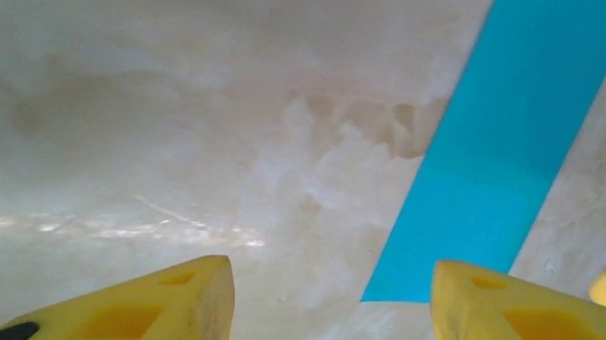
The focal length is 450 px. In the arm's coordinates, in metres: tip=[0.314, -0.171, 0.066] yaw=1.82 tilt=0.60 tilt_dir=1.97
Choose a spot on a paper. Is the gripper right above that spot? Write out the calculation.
Paper: at (532, 78)
Going straight down, the gripper lands at: (233, 176)
Gap right in the image ~ 0.138 m
Gap up in the image ~ 0.010 m
Image right, in the arm's axes = (cos(yaw), sin(yaw)) = (cos(1.82), sin(1.82)) = (-0.247, 0.969)
Image up, in the arm's axes = (-sin(yaw), cos(yaw)) = (-0.969, -0.247)
Move = gap right * image right + gap up * image up = 0.138 * (-0.247, 0.969) + 0.010 * (-0.969, -0.247) = (-0.044, 0.131) m
New position = tip + move = (0.314, -0.171) + (-0.044, 0.131) = (0.270, -0.040) m
Distance to move = sqrt((-0.044)**2 + 0.131**2) = 0.138 m
Lined up (within 0.02 m)? 0.138 >= 0.02, so no
